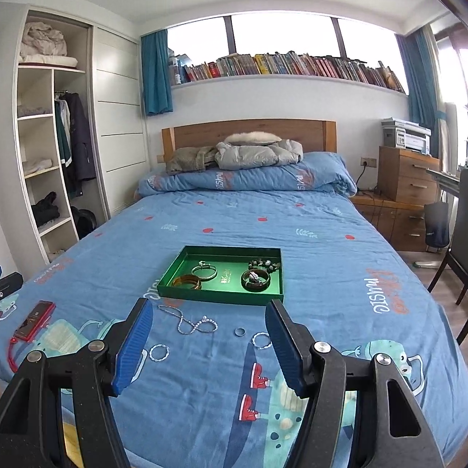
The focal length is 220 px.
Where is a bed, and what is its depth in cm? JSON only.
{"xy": [313, 250], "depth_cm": 68.5}
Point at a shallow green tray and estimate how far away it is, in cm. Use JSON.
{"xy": [222, 292], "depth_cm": 48.6}
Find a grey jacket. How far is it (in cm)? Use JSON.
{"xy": [258, 150], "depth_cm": 139.0}
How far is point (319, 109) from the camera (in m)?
1.488
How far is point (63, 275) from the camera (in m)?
0.684
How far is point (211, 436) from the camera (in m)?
0.235
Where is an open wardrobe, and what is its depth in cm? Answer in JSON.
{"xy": [47, 141], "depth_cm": 112.2}
